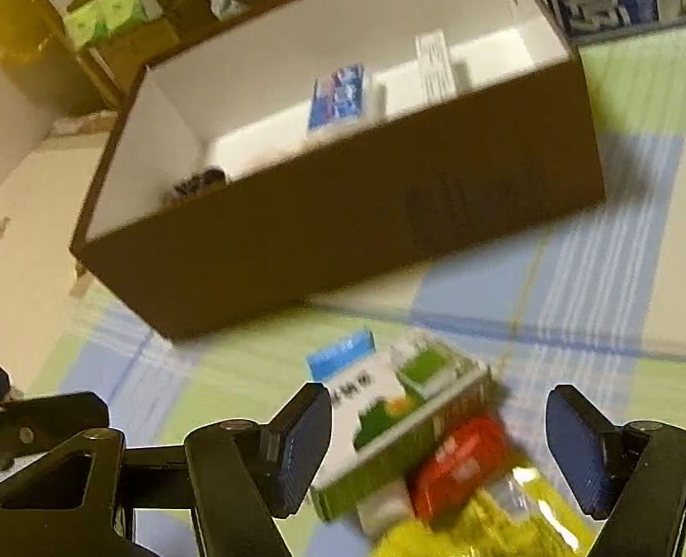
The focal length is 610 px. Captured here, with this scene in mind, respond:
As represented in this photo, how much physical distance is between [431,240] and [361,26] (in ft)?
0.798

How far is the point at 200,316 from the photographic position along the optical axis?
44.0 centimetres

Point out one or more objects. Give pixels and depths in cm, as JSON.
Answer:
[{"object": "yellow packet", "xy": [507, 529], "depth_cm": 27.3}, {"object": "green-and-white carton", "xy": [399, 422], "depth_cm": 28.8}, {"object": "red packet", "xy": [460, 462], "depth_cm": 28.3}]

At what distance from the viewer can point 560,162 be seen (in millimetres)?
342

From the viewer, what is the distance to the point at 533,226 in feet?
1.258

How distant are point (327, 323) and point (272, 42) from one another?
274 millimetres

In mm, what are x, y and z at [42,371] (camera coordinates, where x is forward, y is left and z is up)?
(523, 282, -87)

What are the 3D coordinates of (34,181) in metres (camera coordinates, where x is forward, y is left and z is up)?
(1.531, 0.856, 0.251)

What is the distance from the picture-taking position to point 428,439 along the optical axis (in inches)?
11.75

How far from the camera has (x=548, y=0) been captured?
1.449 feet

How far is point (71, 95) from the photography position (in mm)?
1670

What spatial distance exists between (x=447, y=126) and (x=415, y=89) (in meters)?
0.223

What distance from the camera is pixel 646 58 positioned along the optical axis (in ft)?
1.415

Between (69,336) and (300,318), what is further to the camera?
(69,336)

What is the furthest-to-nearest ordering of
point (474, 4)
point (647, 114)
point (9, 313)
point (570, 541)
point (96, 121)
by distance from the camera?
point (96, 121), point (9, 313), point (474, 4), point (647, 114), point (570, 541)

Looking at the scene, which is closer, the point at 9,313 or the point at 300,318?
the point at 300,318

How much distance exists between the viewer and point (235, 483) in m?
0.082

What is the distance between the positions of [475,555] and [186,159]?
453 mm
